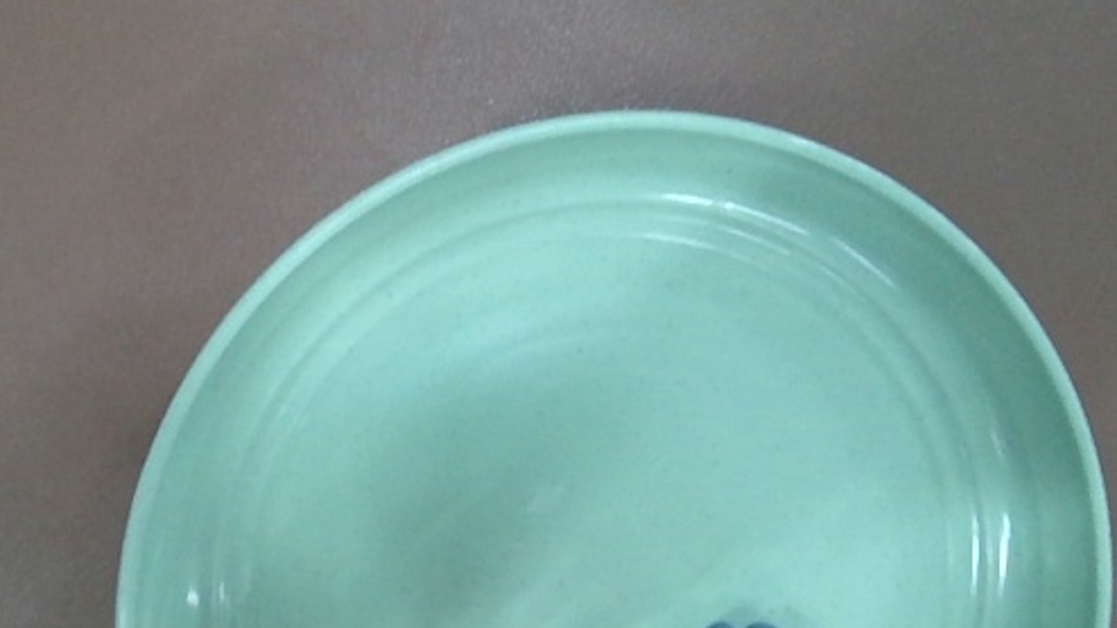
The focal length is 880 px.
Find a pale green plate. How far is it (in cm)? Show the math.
Location: (665, 382)
Edges: (160, 427), (1111, 563)
Apparent span = √((1111 - 160)² + (563 - 427)²) = 961 px
Actual span ≈ 18.9 cm
Distance = focal length · actual span / apparent span = 880 · 18.9 / 961 = 17.3 cm
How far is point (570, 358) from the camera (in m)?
0.185
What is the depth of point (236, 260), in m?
0.181
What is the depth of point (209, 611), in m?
0.173
